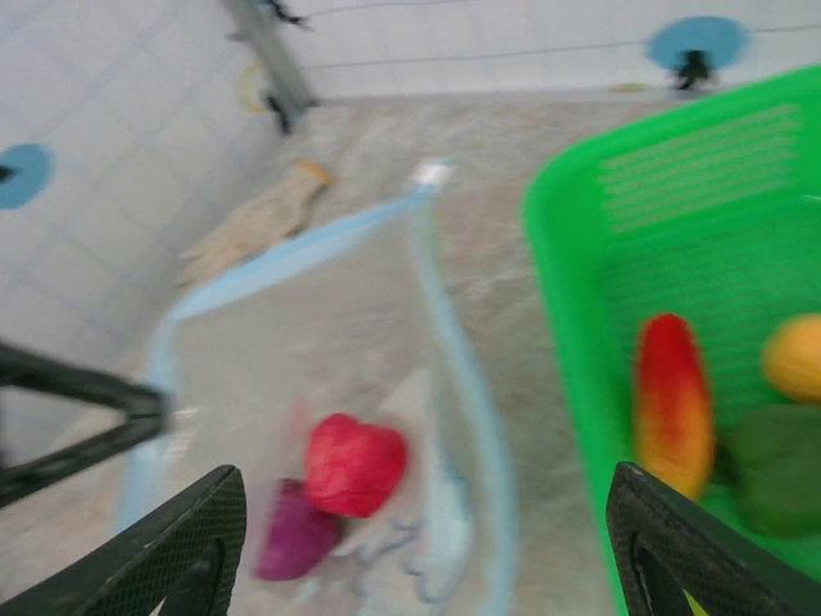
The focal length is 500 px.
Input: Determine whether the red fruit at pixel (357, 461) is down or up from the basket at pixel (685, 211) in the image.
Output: down
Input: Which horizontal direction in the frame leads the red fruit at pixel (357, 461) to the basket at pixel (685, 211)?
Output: right
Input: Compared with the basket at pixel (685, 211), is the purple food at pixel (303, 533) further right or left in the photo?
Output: left
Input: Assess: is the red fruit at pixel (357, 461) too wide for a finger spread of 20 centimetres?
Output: nope
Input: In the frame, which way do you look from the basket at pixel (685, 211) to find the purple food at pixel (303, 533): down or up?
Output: down
